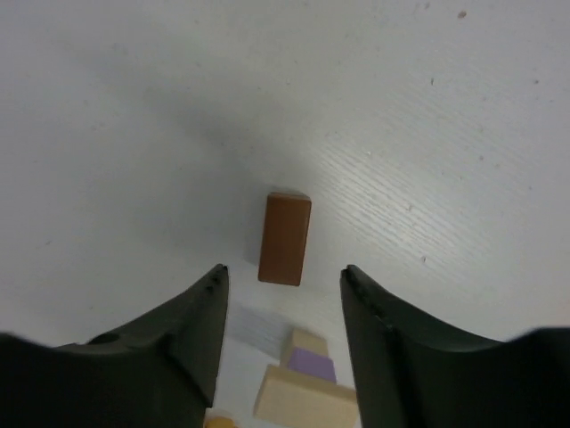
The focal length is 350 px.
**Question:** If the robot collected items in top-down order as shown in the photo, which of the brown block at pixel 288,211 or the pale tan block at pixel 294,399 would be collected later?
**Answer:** The pale tan block

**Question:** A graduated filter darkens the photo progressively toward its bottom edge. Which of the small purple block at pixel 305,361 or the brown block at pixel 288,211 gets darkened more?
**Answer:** The small purple block

